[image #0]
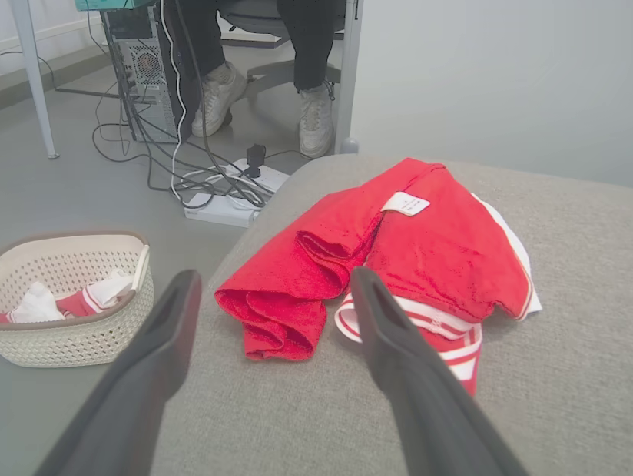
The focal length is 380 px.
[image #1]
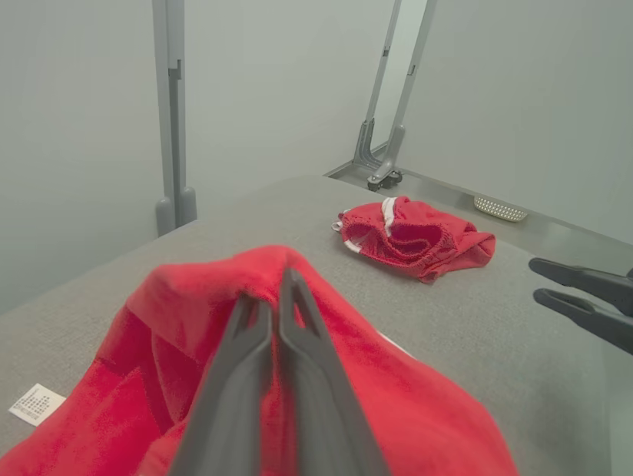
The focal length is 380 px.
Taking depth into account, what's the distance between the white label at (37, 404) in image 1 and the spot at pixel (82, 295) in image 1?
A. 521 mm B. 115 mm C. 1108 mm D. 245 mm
B

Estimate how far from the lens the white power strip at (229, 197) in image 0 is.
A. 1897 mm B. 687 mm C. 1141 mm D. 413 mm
C

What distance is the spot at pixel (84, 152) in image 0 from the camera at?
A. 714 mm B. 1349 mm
B

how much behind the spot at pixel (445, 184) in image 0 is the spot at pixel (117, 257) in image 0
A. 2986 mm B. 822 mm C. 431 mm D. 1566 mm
C

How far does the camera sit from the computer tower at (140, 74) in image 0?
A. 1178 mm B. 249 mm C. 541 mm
A

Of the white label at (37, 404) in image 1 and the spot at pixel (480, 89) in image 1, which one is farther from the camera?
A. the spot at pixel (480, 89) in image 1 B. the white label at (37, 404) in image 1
A

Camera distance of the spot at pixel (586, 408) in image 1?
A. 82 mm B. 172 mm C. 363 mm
C

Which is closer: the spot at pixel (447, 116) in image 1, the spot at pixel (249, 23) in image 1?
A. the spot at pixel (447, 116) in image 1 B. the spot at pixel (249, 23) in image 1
B

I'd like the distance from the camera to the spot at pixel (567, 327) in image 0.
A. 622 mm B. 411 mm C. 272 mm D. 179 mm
C

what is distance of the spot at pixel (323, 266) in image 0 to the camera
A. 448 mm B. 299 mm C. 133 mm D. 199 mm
B

